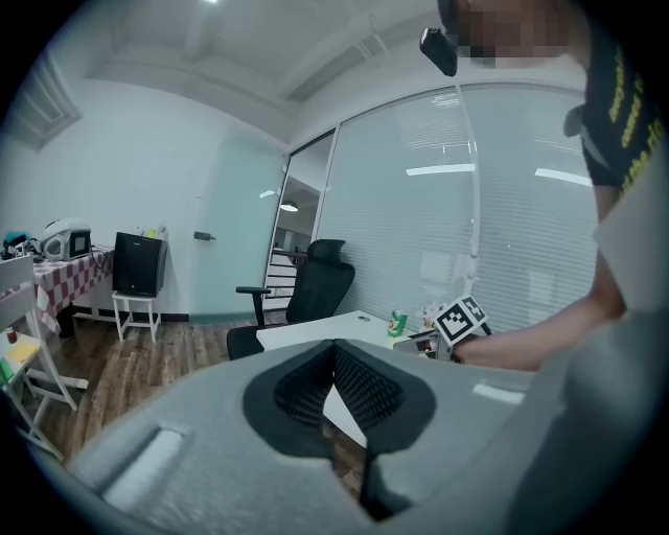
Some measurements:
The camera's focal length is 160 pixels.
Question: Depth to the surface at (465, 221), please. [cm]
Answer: Approximately 62.0 cm.

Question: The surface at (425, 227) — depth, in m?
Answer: About 0.758 m.

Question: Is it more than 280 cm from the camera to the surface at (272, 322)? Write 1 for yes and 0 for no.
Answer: 0

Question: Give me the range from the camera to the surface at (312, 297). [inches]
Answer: Approximately 40.4 in.

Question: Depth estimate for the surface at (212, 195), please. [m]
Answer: Estimated at 1.403 m.

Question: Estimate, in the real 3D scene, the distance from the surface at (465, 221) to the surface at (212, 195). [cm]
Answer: Approximately 219.0 cm.

